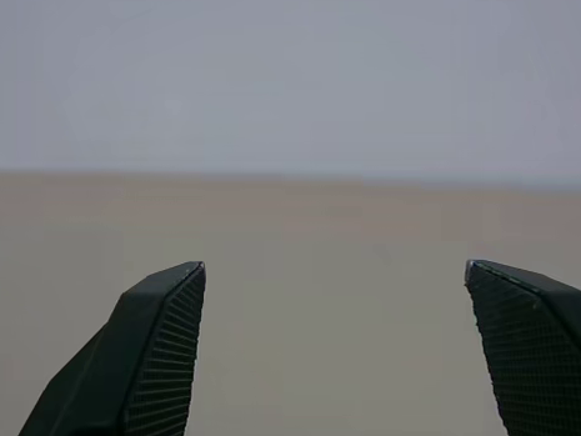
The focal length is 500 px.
Let me know the depth of point column 159, row 345.
7 cm.
Depth comparison between point column 505, row 342 and point column 116, row 340: which is farther?
It's point column 505, row 342.
What distance separates point column 190, row 365 from the camera?
Depth: 9 cm.
How far is point column 179, row 401 from me, looking through this camera?
Roughly 8 cm from the viewpoint.
I'd like to know the distance between point column 116, row 340 and point column 535, row 287.
Estimated: 7 cm.
Estimate the distance that separates point column 190, row 365 and point column 572, row 344.
Best guess: 6 cm.
How far is point column 535, row 287 from where the picture was taken?
That's 8 cm.
Calculate the distance from point column 505, row 342 to point column 159, row 345.
approx 6 cm
